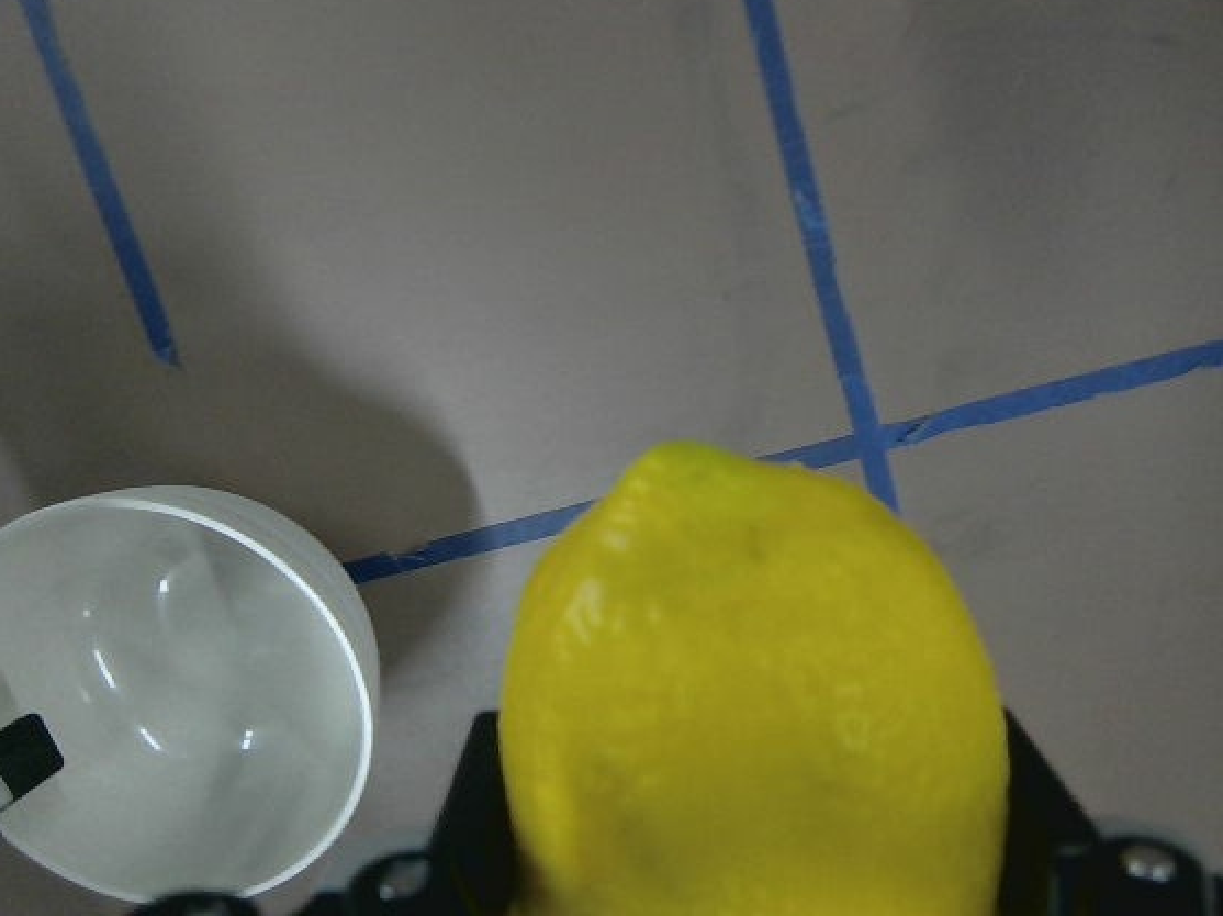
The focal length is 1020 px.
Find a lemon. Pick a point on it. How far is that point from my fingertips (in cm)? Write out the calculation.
Where the fingertips would meet: at (740, 756), depth ~ 16.0 cm
Lemon: at (752, 712), depth ~ 12.1 cm
Ahead = object depth - fingertip depth = 12.1 - 16.0 = -3.9 cm
Right of the fingertips ~ -0.1 cm
Down from the fingertips ~ -1.9 cm
Total distance = sqrt(ahead**2 + right**2 + down**2) = sqrt((-3.9)**2 + (-0.1)**2 + (-1.9)**2) = 4.3 cm
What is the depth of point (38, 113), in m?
0.360
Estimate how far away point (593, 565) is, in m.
0.129
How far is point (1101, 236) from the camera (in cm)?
36.4
